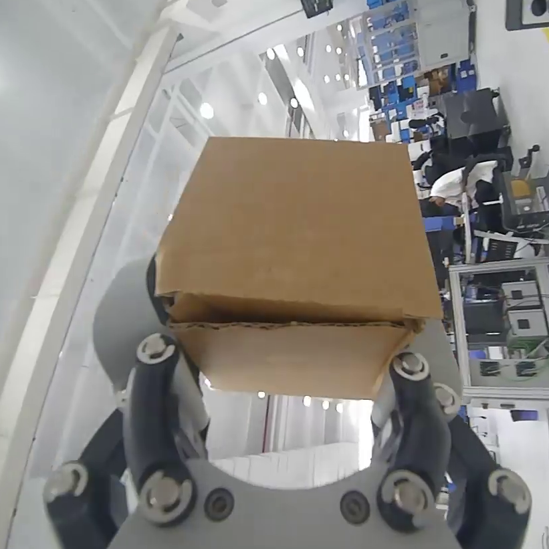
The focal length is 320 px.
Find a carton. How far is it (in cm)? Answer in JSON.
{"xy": [297, 260], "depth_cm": 8.9}
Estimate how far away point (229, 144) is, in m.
0.124
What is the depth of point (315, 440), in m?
6.966
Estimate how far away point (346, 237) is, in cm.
9.5
